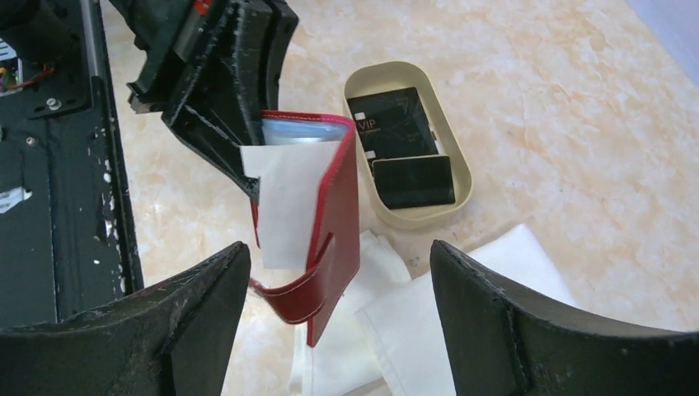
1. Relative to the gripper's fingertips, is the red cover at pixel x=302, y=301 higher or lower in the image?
lower
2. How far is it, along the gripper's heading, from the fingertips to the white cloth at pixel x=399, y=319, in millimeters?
43 mm
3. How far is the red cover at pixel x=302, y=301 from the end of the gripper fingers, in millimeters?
54 mm
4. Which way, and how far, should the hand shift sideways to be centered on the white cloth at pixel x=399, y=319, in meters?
0.048 m right
